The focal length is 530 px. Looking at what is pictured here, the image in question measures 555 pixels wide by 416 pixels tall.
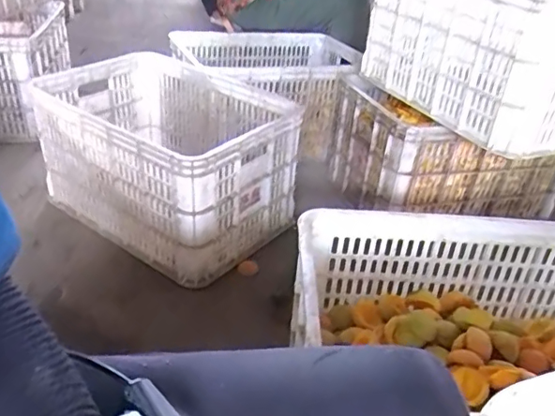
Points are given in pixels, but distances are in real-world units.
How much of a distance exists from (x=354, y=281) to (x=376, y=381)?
47.5 centimetres

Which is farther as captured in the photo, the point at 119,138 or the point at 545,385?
the point at 119,138

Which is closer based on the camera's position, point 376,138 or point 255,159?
point 255,159

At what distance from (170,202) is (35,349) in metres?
0.650

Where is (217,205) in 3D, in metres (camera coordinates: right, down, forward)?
(-0.113, -0.004, 0.987)

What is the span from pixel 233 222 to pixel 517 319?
536 millimetres

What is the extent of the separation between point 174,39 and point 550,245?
107.1 cm

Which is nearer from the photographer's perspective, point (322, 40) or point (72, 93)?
point (72, 93)

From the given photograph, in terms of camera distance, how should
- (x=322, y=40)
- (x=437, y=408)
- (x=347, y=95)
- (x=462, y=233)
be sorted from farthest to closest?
1. (x=322, y=40)
2. (x=347, y=95)
3. (x=462, y=233)
4. (x=437, y=408)

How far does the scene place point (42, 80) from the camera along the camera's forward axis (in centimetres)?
110.3

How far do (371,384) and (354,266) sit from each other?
0.463 m

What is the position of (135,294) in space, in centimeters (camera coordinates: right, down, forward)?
(-28.0, 17.1, 104.3)

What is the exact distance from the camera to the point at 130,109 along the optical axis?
4.375 feet

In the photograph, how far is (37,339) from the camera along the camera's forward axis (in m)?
0.325

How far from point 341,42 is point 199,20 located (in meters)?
1.420

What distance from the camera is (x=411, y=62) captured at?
3.633ft

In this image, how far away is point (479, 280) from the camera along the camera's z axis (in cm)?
85.4

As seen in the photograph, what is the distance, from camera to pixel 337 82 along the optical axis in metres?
1.334

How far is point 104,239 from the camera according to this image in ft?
3.839

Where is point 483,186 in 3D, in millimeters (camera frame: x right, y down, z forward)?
(486, -50, 1249)

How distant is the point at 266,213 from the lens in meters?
1.140

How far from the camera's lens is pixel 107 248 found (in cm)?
115.4

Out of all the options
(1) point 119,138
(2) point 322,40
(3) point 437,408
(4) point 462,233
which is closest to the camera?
(3) point 437,408
